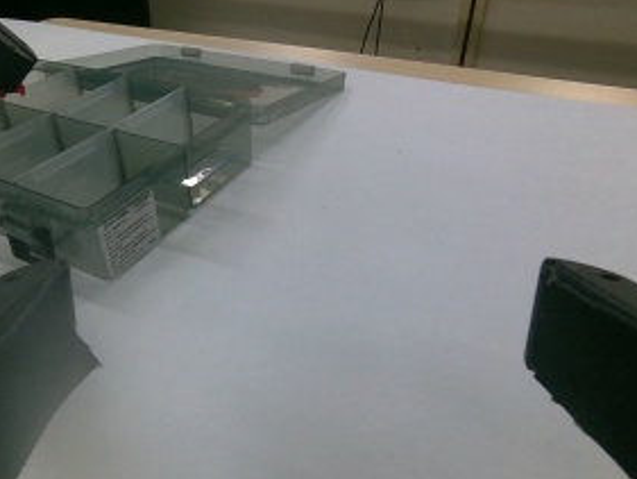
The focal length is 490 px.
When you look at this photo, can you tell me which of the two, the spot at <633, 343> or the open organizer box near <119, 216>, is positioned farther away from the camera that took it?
The open organizer box near <119, 216>.
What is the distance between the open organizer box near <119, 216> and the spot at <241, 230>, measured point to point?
Roughly 6.5 cm.
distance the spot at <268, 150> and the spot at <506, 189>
Roughly 14.1 cm.
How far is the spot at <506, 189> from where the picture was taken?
Roughly 28.4 cm.
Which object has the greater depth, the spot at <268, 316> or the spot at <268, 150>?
The spot at <268, 150>.
